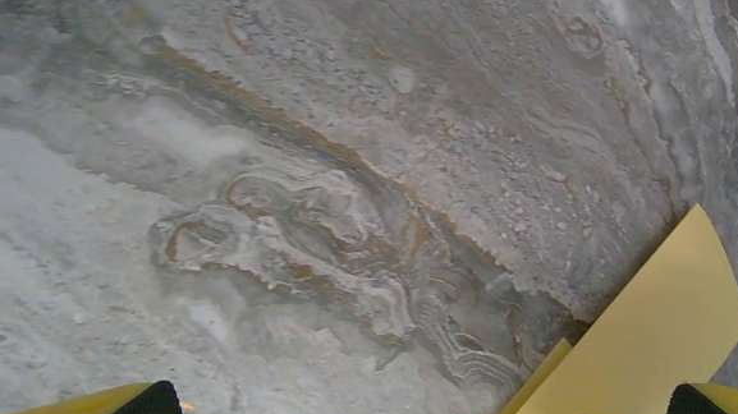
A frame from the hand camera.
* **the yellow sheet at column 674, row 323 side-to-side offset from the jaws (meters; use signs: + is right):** 0.13
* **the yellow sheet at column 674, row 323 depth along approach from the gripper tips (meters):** 0.15
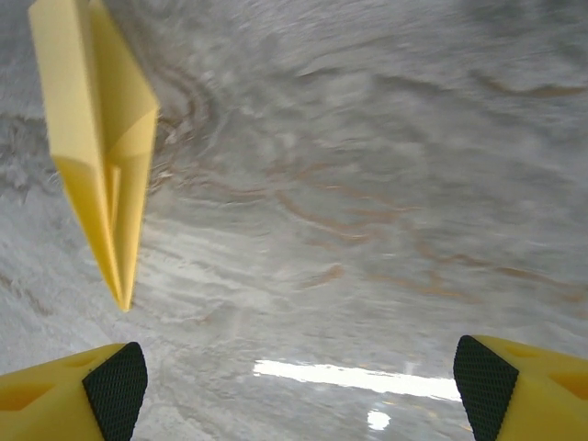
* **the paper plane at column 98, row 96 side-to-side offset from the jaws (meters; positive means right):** -0.13
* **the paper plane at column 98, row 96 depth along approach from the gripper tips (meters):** 0.18
